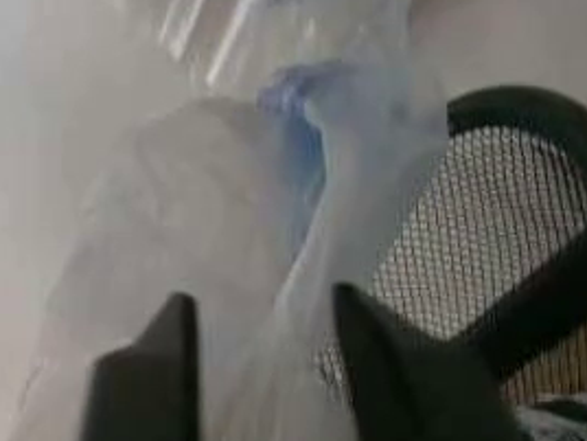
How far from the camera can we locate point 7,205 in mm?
566

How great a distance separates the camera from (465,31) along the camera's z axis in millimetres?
435

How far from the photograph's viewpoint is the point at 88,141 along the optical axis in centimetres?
51.8

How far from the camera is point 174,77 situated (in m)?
0.477

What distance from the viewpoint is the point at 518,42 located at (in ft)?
1.431

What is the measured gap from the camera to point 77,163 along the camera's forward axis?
53.0 centimetres

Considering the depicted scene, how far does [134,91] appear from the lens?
488 mm

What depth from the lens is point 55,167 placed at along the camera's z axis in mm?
536

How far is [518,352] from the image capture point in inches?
21.96
